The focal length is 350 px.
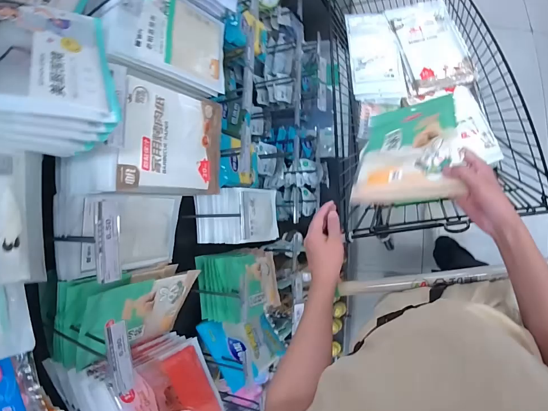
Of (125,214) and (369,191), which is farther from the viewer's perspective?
(125,214)

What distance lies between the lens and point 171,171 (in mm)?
589

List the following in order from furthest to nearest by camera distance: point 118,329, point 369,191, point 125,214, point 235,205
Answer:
1. point 235,205
2. point 125,214
3. point 369,191
4. point 118,329

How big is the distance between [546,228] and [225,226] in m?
1.328

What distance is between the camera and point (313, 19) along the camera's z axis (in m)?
1.205

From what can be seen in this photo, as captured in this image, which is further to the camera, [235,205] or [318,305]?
[235,205]

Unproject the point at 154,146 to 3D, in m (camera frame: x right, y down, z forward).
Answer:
(-0.200, -0.102, 0.553)

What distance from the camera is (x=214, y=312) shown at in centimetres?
78.6

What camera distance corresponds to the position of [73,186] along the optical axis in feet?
1.614

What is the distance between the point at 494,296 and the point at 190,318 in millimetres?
663

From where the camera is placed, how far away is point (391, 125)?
63.7cm

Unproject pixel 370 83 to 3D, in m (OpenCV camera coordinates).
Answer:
(0.277, -0.370, 0.960)

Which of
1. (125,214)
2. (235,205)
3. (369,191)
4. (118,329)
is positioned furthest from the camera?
(235,205)

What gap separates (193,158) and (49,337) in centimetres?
47.9

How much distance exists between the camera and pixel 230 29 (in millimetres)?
825

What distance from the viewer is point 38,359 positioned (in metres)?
0.569

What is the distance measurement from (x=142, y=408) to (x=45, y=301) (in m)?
0.291

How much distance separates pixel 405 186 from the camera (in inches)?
19.29

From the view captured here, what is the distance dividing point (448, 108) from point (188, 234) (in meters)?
0.623

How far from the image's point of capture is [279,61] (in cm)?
110.3

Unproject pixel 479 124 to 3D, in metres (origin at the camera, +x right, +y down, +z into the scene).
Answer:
(0.560, -0.244, 0.821)

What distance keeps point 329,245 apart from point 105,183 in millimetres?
382

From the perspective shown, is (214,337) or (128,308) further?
(214,337)
